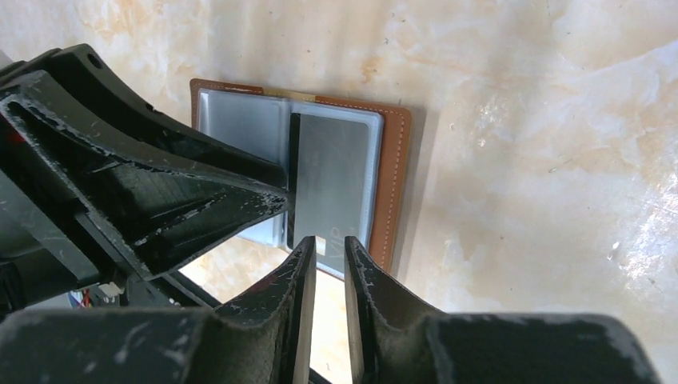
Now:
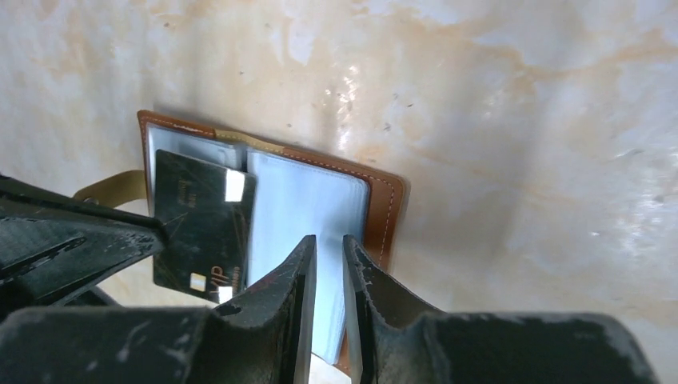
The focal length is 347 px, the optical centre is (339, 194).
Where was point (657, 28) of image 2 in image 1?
out of view
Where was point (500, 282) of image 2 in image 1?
[474, 157]
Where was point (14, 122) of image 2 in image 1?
hidden
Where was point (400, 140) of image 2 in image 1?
[396, 50]
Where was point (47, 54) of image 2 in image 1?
[101, 18]
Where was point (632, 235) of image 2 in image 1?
[568, 100]
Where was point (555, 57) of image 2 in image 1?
out of view
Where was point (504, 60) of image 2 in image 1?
out of view
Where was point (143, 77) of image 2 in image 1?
[186, 27]
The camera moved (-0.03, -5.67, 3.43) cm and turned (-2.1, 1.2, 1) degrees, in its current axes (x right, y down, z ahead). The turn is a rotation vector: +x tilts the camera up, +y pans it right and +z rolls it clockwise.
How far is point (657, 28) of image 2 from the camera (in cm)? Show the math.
Same point in image 1: out of view, so can't triangulate
Estimated depth: about 8.9 cm
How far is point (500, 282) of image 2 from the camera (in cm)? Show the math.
Same point in image 1: (474, 157)
Lens distortion: small
Corrected for the turn = (474, 157) rotated by (2.1, -1.2, -1) degrees = (466, 142)
Shift in y = 142 - 282 = -140 px
Pixels from centre = 142 - 194 = -52 px
Depth = (focal length * move down - pixels from centre * move ahead) / shift = (347 * (-5.67) - (-52) * 3.43) / (-140) = (-1967.49 - (-178.36)) / (-140) = -1789.13 / (-140) = 12.8 cm
